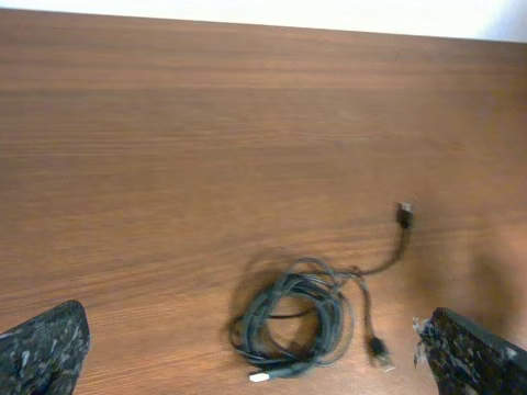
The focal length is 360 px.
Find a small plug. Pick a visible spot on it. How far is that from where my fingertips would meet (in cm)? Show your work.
Where the fingertips would meet: at (260, 324), depth ≈ 9.5 cm
Small plug: at (377, 346), depth ≈ 37.4 cm
Ahead = object depth - fingertip depth = 37.4 - 9.5 = 27.9 cm
Right of the fingertips ≈ 12.0 cm
Down from the fingertips ≈ 12.2 cm
Total distance = sqrt(ahead^2 + right^2 + down^2) = sqrt(27.9^2 + 12.0^2 + 12.2^2) = 32.7 cm
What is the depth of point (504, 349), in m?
0.07
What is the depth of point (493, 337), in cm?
7.6
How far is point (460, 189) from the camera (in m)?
0.53
